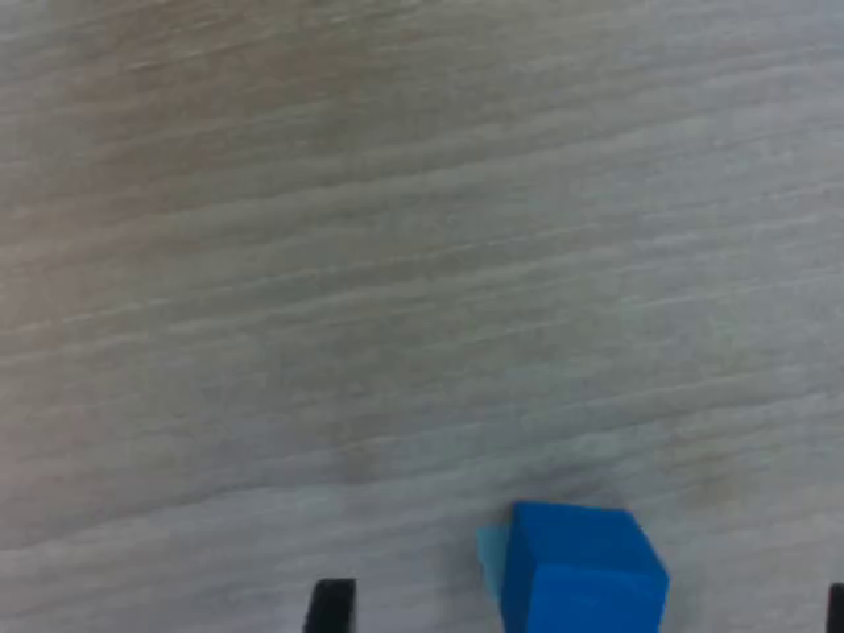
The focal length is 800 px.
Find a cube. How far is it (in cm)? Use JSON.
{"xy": [584, 572], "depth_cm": 15.0}
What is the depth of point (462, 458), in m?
0.170
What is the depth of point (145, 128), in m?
0.150
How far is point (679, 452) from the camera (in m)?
0.171
